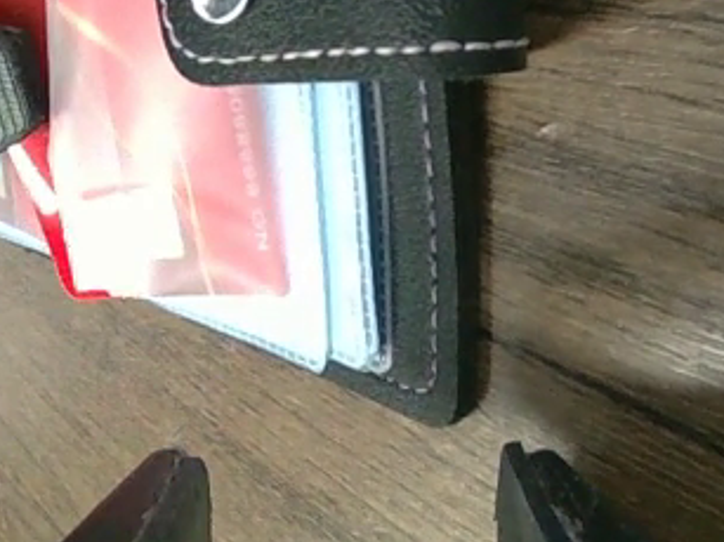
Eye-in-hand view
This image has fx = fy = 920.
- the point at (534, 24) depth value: 4 inches
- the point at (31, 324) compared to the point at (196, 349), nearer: The point at (196, 349)
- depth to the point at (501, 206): 4 inches
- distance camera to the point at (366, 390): 5 inches
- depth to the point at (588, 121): 4 inches
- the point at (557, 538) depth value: 3 inches
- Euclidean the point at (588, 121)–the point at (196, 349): 3 inches
